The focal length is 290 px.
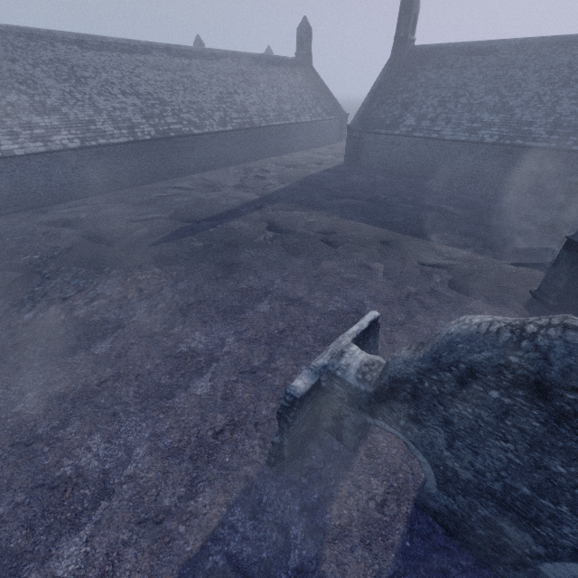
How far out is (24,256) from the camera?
40.2 ft

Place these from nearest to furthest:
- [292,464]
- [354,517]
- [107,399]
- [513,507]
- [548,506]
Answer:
[548,506], [513,507], [354,517], [292,464], [107,399]

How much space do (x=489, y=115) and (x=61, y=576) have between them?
29764 mm

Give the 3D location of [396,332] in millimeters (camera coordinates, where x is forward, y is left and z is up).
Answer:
(8555, -3195, -1297)

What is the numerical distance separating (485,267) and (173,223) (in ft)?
48.5

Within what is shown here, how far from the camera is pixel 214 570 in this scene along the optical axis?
4320mm

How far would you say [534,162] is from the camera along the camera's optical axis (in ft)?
64.1

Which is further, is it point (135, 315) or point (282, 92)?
point (282, 92)

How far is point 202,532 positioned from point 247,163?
28368 millimetres

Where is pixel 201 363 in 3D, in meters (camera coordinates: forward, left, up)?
(7.57, 2.28, -1.95)

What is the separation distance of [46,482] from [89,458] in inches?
27.3

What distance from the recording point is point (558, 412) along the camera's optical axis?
282cm

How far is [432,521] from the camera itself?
4.82m

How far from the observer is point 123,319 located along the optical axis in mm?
8992

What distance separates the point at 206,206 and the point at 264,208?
3549 millimetres

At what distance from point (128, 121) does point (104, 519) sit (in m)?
23.6

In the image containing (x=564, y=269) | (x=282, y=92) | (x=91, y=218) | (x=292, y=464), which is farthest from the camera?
(x=282, y=92)

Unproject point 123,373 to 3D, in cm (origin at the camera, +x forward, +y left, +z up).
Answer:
(729, 418, -213)

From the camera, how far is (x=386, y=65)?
26391 millimetres

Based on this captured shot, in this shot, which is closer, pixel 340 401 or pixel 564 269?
pixel 340 401

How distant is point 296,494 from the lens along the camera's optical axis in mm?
5137

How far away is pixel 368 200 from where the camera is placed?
18.6 meters

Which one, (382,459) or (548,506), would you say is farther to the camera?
(382,459)
